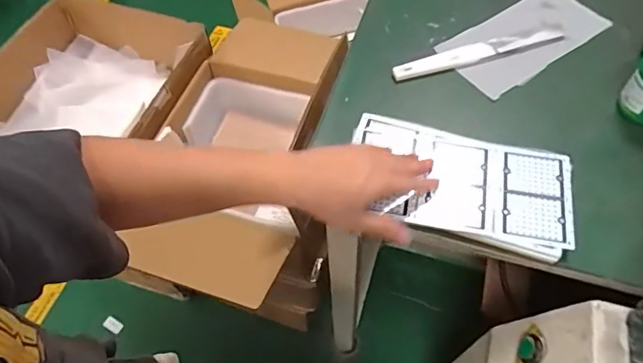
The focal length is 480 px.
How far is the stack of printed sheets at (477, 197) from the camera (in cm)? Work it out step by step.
Opposite edges: (352, 141), (571, 187)
Real size across the line of sight ≈ 25.2 cm
Size in pixels = √((571 − 352)² + (187 − 141)²) = 224 px
Depth = focal length × real size ÷ size in pixels = 480 × 25.2 ÷ 224 = 54.0 cm
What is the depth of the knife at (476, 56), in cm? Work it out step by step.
Opposite edges: (391, 74), (562, 31)
Real size across the line of sight ≈ 23.7 cm
Size in pixels = √((562 − 391)² + (74 − 31)²) = 176 px
Depth = focal length × real size ÷ size in pixels = 480 × 23.7 ÷ 176 = 64.6 cm
